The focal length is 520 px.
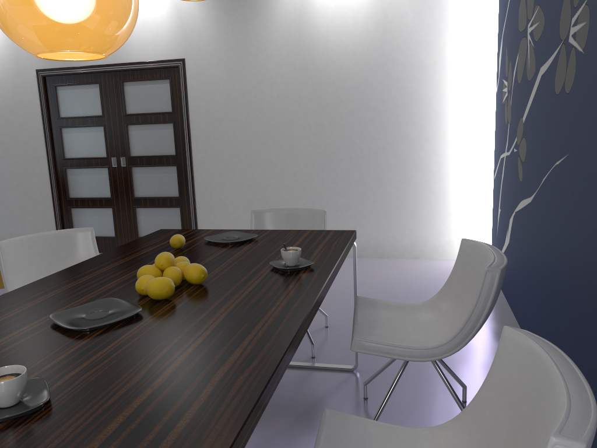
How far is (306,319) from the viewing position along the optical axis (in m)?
1.51

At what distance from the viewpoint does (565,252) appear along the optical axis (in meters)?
2.31

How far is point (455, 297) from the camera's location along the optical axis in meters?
2.29

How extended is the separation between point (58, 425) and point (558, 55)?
2530 millimetres

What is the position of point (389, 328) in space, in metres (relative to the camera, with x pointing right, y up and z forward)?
(0.39, -0.45, 2.22)

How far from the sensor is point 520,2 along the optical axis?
132 inches

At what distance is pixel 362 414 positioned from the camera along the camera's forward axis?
2.41 meters

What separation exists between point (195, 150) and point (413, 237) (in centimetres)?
241

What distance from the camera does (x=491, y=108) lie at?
4711 mm

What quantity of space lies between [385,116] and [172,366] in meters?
4.11

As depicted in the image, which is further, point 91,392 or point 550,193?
point 550,193

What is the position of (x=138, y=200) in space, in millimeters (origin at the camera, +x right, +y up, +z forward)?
(-1765, 260, 5700)

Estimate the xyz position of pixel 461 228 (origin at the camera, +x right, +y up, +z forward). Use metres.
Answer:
(1.57, -0.04, 4.97)

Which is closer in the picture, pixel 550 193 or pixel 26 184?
pixel 550 193

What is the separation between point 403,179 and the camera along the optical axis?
501 cm

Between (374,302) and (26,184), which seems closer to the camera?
(374,302)

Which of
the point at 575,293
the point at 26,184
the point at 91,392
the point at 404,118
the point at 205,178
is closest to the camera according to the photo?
the point at 91,392

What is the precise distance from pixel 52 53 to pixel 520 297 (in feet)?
9.85

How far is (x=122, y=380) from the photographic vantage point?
1.16m

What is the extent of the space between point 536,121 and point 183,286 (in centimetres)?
219

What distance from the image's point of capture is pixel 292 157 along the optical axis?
5.20 metres

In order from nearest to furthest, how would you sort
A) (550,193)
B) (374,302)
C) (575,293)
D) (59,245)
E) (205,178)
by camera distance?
(575,293) → (374,302) → (550,193) → (59,245) → (205,178)

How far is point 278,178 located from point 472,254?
3233mm
